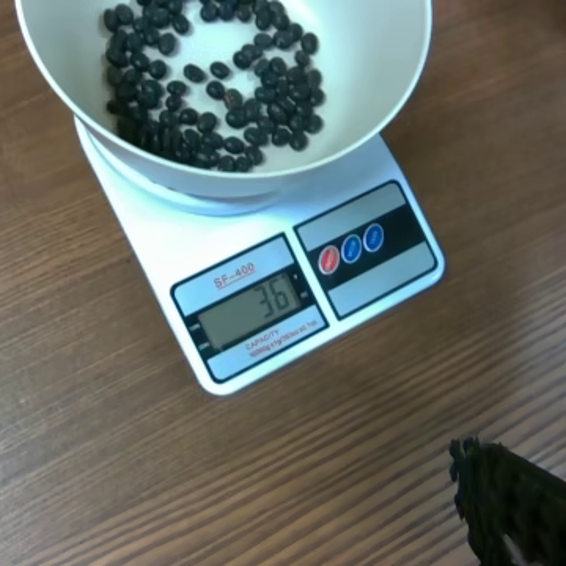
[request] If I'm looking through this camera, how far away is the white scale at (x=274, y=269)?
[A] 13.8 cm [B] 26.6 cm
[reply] B
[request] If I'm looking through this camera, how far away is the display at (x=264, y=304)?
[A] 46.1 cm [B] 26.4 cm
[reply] B
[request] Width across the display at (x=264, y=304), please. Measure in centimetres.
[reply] 2.0 cm
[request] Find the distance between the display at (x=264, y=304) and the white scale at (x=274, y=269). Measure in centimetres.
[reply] 1.9 cm
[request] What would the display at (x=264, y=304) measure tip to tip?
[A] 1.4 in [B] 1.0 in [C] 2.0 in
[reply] C
